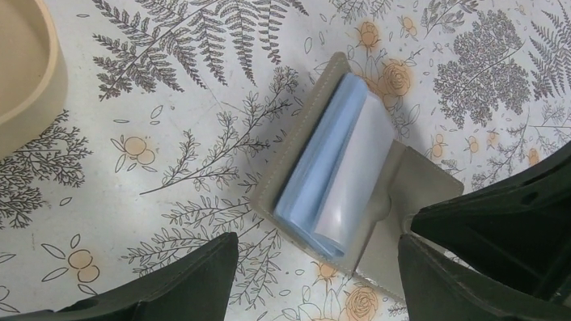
Seen through the front of a slide of this image, which side holds the card holder @ 416,185, right or left?
a. right
b. left
a. right
Tapping the beige oval tray @ 23,72 on its right edge sends it which way, away from the centre or toward the centre of the image?
a. away from the centre
b. toward the centre
a. away from the centre
If the robot was trying to centre the beige oval tray @ 23,72, did its aim overshoot to the right?
a. no
b. yes
b. yes
